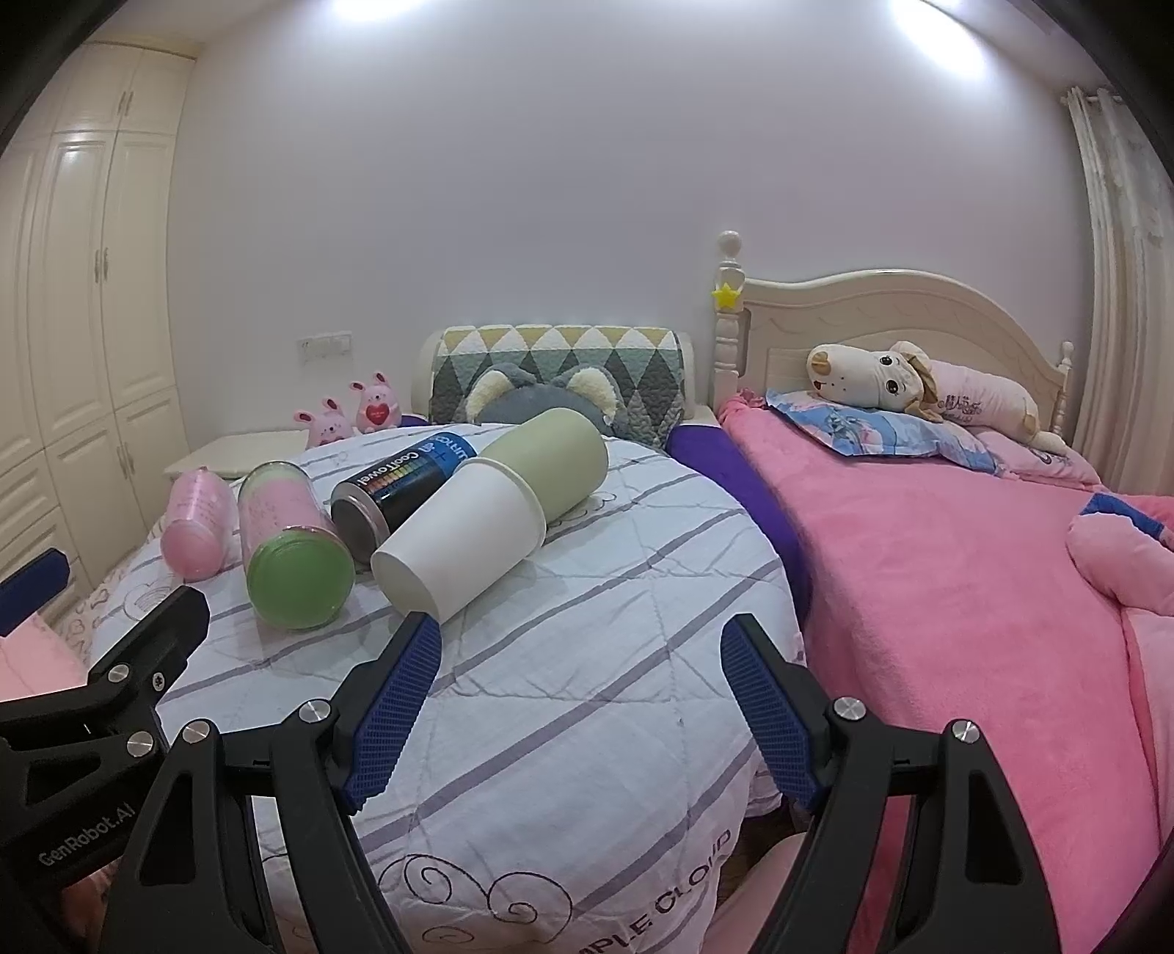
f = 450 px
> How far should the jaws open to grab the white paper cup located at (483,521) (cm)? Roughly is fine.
Maybe 6 centimetres.
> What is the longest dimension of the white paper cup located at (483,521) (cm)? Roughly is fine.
10 centimetres.
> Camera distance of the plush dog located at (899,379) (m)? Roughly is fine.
The depth is 0.96 metres.
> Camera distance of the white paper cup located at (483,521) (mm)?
Close to 241 millimetres.
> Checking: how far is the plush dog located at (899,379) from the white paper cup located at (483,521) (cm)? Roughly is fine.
About 120 centimetres apart.
